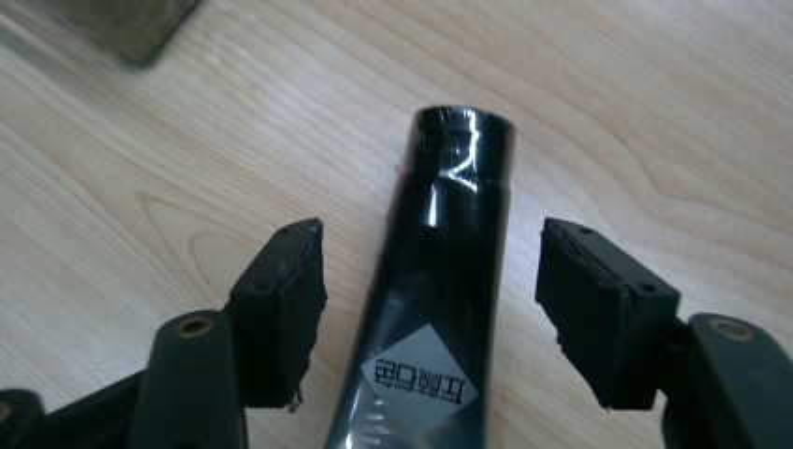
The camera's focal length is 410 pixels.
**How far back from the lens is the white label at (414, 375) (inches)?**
4.7 inches

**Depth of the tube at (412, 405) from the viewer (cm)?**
11.8 centimeters

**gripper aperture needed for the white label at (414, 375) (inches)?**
0.9 inches

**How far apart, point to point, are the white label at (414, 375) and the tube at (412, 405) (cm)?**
0.9 centimeters

